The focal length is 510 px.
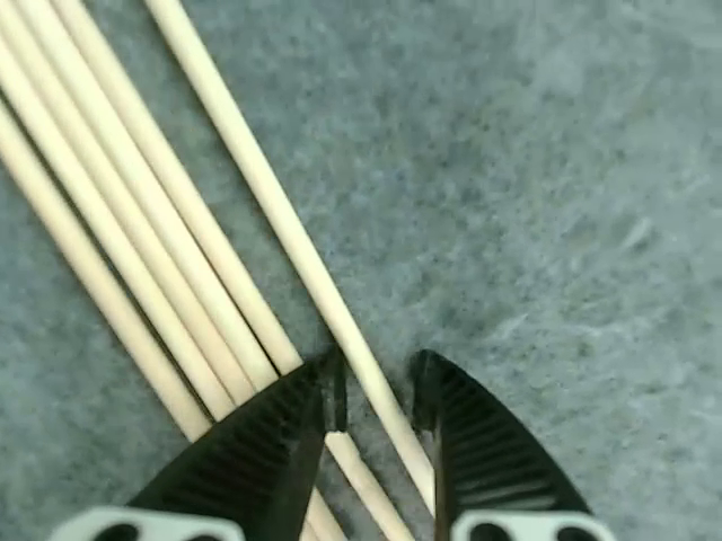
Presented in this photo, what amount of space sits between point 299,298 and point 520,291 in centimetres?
5.9

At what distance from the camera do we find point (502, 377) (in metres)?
0.14

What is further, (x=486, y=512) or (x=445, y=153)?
(x=445, y=153)

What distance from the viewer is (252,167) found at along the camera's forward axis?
0.12 metres

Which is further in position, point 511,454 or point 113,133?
point 113,133

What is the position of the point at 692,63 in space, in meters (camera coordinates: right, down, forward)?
(0.084, -0.050, 0.128)

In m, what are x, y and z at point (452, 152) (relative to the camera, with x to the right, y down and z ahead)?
(0.024, -0.028, 0.130)

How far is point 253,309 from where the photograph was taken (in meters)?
0.13

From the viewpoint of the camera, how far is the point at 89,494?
0.14 meters

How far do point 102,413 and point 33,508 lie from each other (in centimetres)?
3.5

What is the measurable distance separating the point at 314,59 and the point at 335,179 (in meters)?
0.03

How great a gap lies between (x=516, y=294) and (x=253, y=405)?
75mm

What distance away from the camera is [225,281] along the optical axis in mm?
132

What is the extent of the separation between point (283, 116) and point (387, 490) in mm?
108

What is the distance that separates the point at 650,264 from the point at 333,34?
102 mm

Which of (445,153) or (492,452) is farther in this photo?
(445,153)

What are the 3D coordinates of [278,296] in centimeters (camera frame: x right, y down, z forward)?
(-2.1, 0.8, 13.6)

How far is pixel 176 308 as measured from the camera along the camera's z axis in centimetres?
13.1

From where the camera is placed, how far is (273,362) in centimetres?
13.8

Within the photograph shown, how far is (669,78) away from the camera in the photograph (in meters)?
0.13

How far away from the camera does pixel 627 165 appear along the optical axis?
0.435 feet
